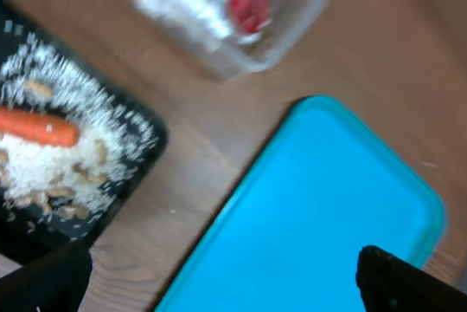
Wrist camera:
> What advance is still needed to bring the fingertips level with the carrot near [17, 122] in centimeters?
18.0
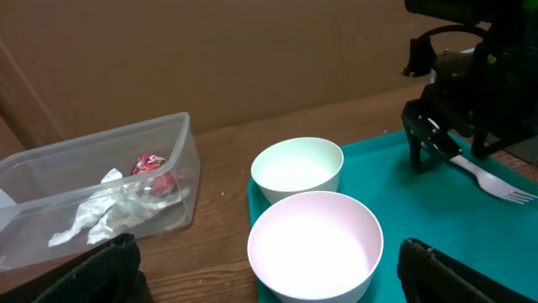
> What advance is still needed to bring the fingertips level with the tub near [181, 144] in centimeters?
25.2
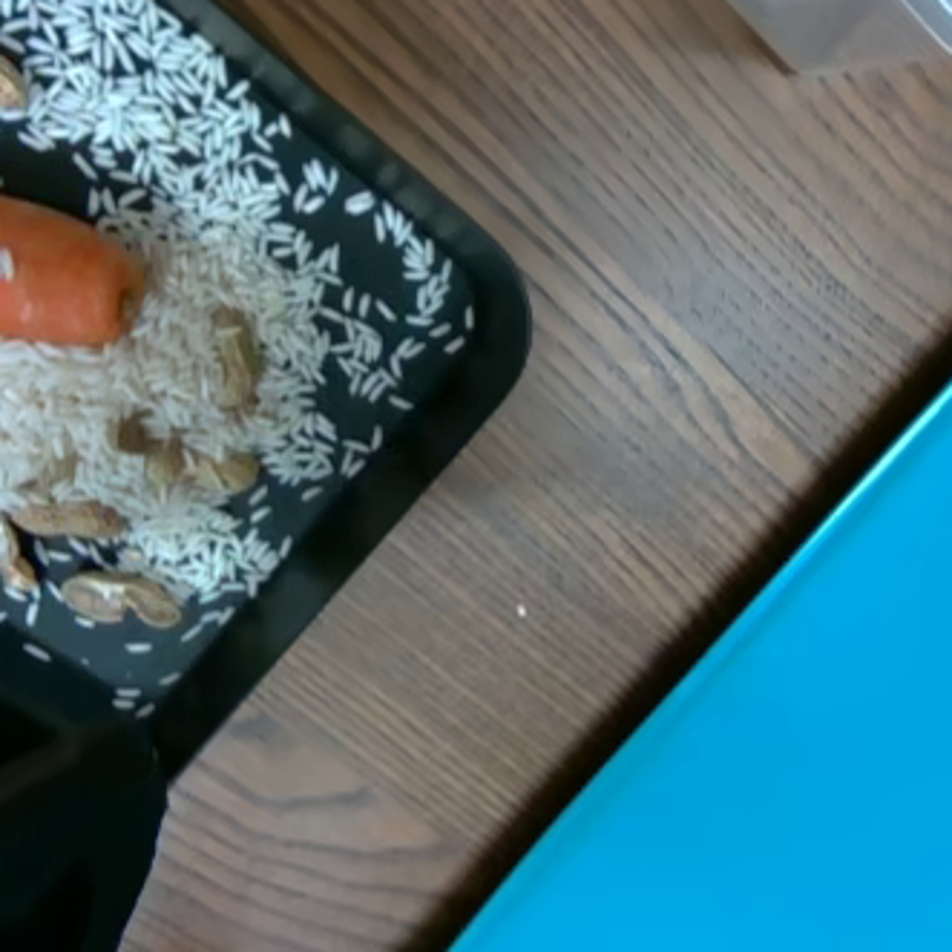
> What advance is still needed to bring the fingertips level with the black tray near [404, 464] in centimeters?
14.6
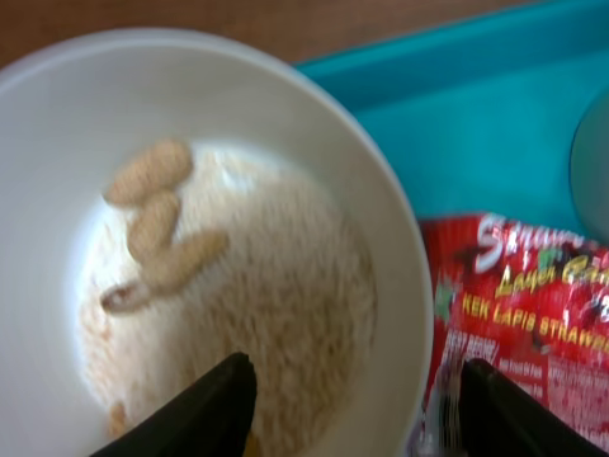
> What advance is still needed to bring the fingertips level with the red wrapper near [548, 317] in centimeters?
2.0
